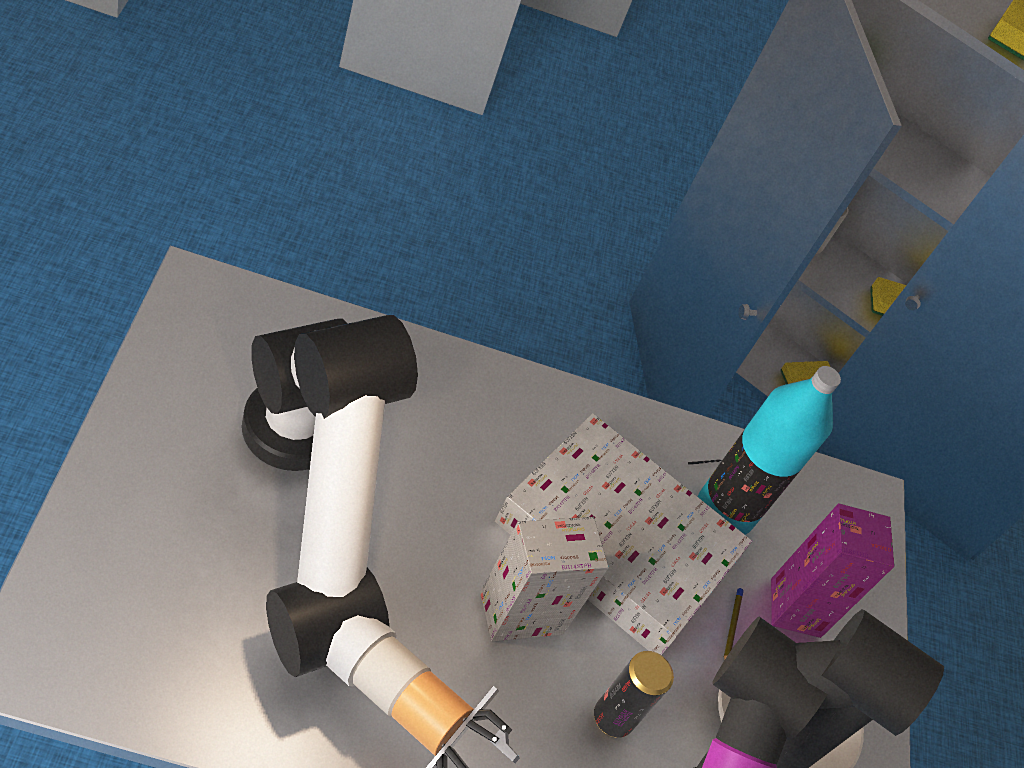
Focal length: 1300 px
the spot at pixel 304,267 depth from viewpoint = 270 cm
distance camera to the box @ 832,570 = 158 cm
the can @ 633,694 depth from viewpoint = 145 cm
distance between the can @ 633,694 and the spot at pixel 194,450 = 62 cm
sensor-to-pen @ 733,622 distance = 167 cm
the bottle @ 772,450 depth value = 161 cm
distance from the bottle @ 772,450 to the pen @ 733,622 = 24 cm
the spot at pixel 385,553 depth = 161 cm
